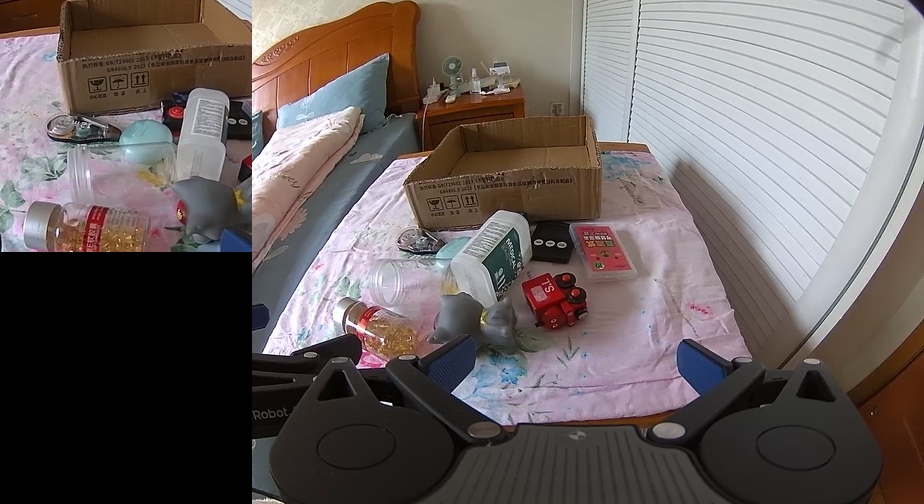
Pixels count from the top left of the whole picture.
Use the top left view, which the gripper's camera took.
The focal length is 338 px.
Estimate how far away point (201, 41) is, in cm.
51.5
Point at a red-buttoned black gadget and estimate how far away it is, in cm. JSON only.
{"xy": [172, 113], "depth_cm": 35.8}
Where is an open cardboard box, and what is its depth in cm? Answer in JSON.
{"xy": [161, 61], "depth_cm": 36.5}
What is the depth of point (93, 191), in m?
0.32
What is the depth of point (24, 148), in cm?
37.0
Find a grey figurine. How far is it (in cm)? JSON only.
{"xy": [215, 207], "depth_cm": 24.7}
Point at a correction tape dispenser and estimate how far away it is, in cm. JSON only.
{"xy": [77, 127], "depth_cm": 37.5}
